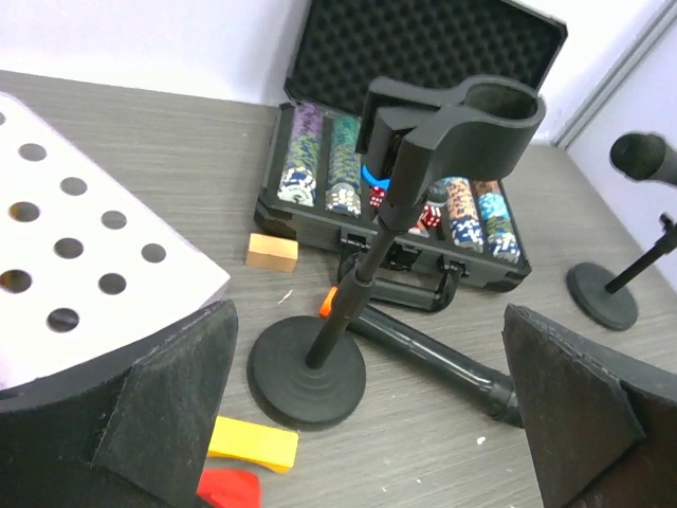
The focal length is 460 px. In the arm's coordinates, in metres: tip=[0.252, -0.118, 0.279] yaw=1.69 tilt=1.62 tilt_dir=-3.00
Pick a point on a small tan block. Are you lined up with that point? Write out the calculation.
Small tan block: at (272, 254)
Going straight down, the gripper lands: below the image
Offset right in the image ≈ -0.016 m
Offset up in the image ≈ 0.231 m
Image right, in the arm's axes = (cos(yaw), sin(yaw)) = (cos(1.69), sin(1.69)) = (-0.119, 0.993)
Image up, in the arm's axes = (-sin(yaw), cos(yaw)) = (-0.993, -0.119)
Move = offset right * image right + offset up * image up = -0.016 * (-0.119, 0.993) + 0.231 * (-0.993, -0.119) = (-0.227, -0.043) m
New position = tip + move = (0.252, -0.118) + (-0.227, -0.043) = (0.025, -0.161) m
Distance to move = sqrt((-0.227)^2 + (-0.043)^2) = 0.231 m
Lined up (within 0.02 m)? 0.231 >= 0.02, so no
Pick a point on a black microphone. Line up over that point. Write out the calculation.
Black microphone: at (645, 158)
Going straight down, the gripper lands: below the image
Offset right in the image ≈ 0.297 m
Offset up in the image ≈ 0.283 m
Image right, in the arm's axes = (cos(yaw), sin(yaw)) = (cos(1.69), sin(1.69)) = (-0.119, 0.993)
Image up, in the arm's axes = (-sin(yaw), cos(yaw)) = (-0.993, -0.119)
Move = offset right * image right + offset up * image up = 0.297 * (-0.119, 0.993) + 0.283 * (-0.993, -0.119) = (-0.316, 0.261) m
New position = tip + move = (0.252, -0.118) + (-0.316, 0.261) = (-0.064, 0.143) m
Distance to move = sqrt((-0.316)^2 + 0.261^2) = 0.410 m
Lined up to begin with (within 0.02 m)? 0.410 >= 0.02, so no
